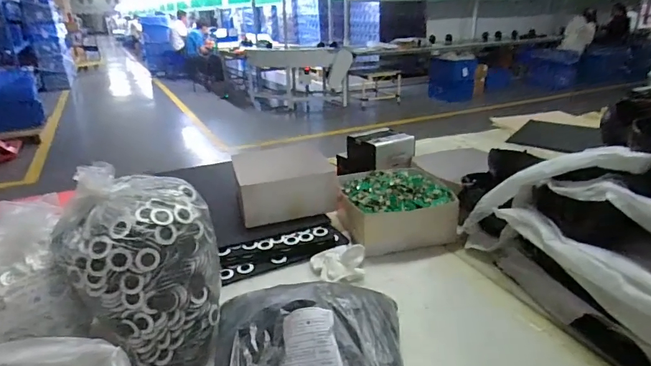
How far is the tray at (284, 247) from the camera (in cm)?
81.3
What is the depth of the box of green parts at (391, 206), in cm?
89.8
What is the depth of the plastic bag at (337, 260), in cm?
76.0
